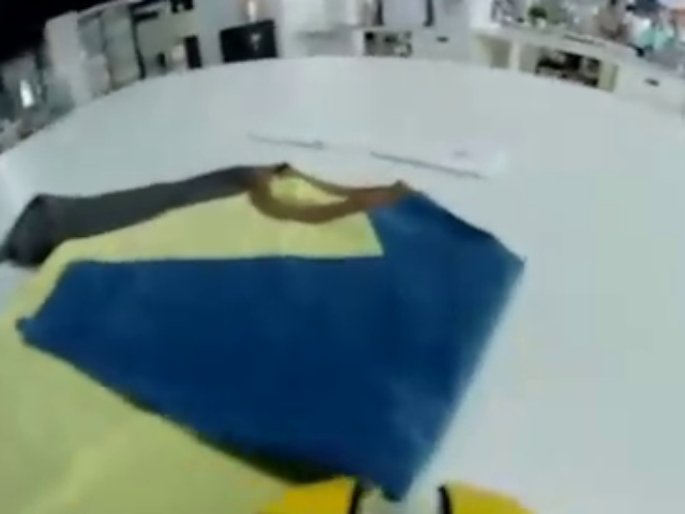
Give the depth of point (594, 70) relative to the camera.
357.9 cm.
Give the depth of point (180, 79) relative to the camera.
114.4 cm.
Give the depth of point (495, 389) relative to the camera.
15.3 cm.
Give the depth of point (296, 34) relative to the camera.
243.5 cm.
Give the depth of point (113, 328) relative to the camera.
20.9 cm.
Give the depth of point (401, 159) relative to the camera.
35.8 cm.
